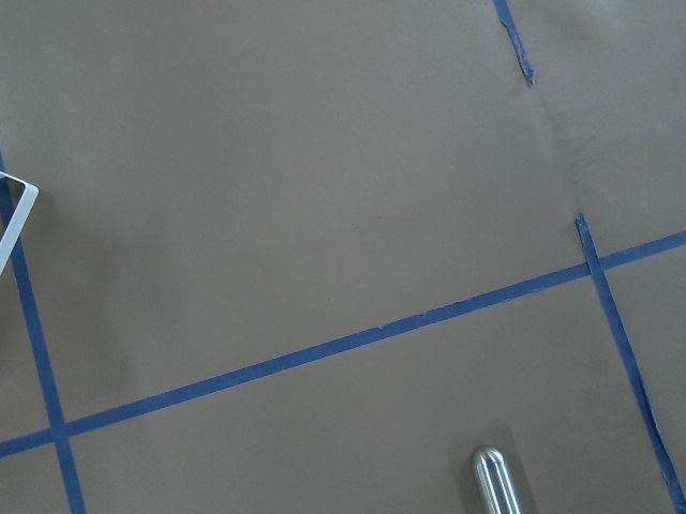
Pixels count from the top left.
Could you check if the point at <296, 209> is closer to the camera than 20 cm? No
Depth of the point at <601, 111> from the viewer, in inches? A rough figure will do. The camera is 15 in from the point at <601, 111>.
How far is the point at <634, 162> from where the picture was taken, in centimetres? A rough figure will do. I'd estimate 38 cm.
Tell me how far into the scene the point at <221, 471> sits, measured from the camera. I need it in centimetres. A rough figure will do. Looks like 35 cm.
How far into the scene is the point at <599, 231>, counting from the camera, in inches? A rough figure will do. About 15 in.
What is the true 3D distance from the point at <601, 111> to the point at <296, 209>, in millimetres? About 247 mm, straight-line.
